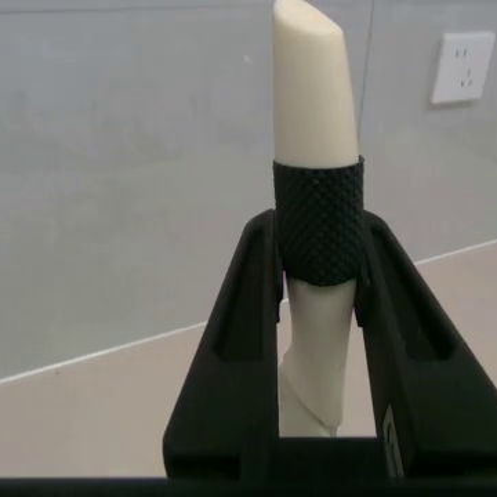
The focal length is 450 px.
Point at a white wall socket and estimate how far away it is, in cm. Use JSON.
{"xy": [465, 47], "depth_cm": 52.6}
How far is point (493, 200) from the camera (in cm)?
72.7
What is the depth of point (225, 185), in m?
0.516
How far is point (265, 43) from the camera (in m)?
0.439
